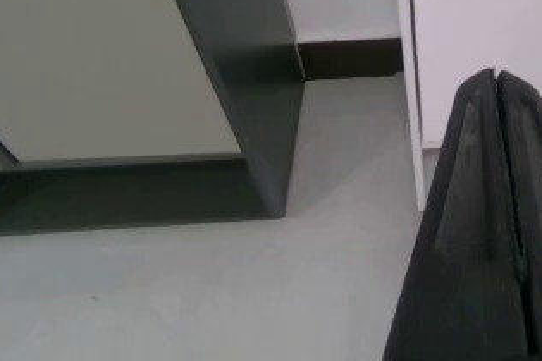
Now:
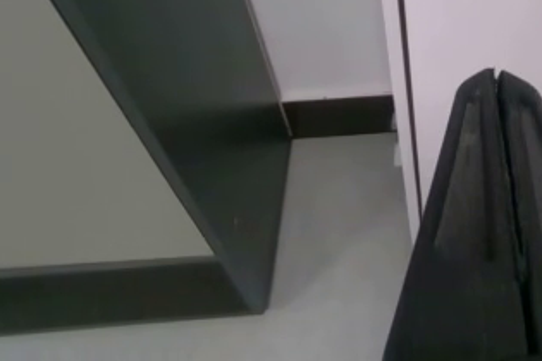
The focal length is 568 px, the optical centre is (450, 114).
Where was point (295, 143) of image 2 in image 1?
[307, 84]
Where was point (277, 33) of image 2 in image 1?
out of view
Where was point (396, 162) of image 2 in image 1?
[400, 100]
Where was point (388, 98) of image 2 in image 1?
[395, 43]
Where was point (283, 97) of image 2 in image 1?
[297, 38]
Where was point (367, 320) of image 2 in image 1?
[373, 228]
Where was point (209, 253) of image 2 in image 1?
[238, 151]
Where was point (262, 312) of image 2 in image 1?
[280, 217]
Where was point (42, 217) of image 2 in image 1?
[101, 107]
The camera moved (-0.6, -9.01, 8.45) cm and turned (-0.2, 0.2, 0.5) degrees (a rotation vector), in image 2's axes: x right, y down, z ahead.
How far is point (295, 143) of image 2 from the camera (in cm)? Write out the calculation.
Same point in image 1: (307, 84)
Lens distortion: small
Without the rotation = (307, 84) rotated by (0.2, -0.2, -0.5) degrees = (305, 83)
Disparity in y = 83 - 143 = -60 px
Pixels from centre = 83 - 114 = -31 px
Depth = (focal length * move down - pixels from centre * move ahead) / disparity = (568 * (-9.01) - (-31) * 8.45) / (-60) = (-5117.68 - (-261.95)) / (-60) = -4855.73 / (-60) = 80.9 cm
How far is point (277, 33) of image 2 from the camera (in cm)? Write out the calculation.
Same point in image 1: out of view, so can't triangulate
Depth ~ 69.0 cm
